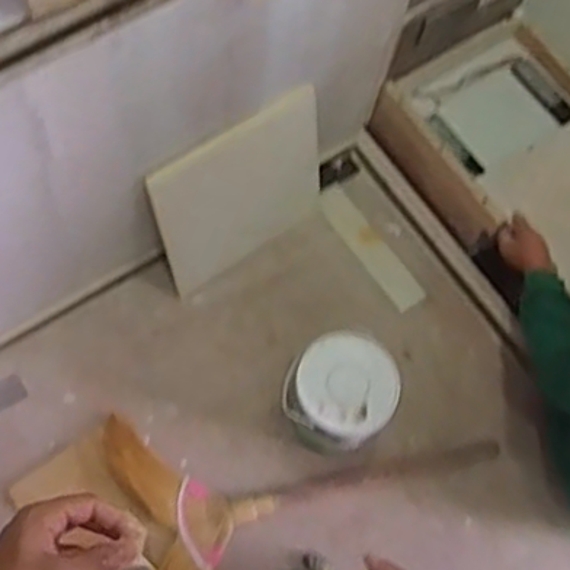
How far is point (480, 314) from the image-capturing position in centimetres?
166.7

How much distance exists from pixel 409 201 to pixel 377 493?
1.972 ft

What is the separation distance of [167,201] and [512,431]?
2.481ft

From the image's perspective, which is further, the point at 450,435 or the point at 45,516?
the point at 450,435

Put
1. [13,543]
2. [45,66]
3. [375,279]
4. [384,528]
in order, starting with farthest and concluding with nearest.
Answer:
[375,279], [384,528], [45,66], [13,543]

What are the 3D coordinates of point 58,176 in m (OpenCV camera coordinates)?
(-0.343, -0.164, 1.252)

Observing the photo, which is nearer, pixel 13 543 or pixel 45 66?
pixel 13 543

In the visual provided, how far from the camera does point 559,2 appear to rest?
169.7 centimetres

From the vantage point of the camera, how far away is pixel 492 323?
65.39 inches

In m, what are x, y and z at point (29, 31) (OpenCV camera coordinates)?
(-0.313, -0.312, 1.009)

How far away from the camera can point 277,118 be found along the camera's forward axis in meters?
1.520

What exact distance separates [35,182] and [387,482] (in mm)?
836

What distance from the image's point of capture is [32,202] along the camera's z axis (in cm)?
127.0

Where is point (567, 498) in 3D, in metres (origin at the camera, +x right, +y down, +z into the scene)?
(0.495, 0.376, 1.558)

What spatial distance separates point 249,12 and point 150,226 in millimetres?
471

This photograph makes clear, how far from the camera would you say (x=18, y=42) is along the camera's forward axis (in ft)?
3.322

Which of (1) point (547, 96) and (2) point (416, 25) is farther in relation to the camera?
(1) point (547, 96)

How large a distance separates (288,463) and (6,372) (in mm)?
555

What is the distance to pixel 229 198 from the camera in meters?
1.588

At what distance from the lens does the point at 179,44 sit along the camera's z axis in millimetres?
1166

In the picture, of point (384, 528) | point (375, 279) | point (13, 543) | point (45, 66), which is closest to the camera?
point (13, 543)

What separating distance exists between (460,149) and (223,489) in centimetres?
80.6

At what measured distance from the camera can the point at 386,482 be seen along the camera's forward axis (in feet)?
5.188
